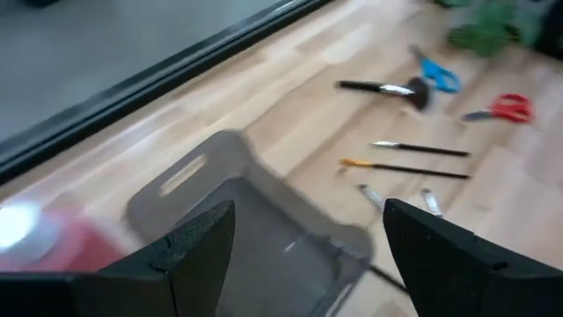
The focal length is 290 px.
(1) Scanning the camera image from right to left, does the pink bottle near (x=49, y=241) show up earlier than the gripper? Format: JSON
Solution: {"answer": "no"}
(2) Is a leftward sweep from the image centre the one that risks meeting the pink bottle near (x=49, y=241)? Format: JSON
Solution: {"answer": "yes"}
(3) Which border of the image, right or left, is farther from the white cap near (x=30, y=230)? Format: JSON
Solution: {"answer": "right"}
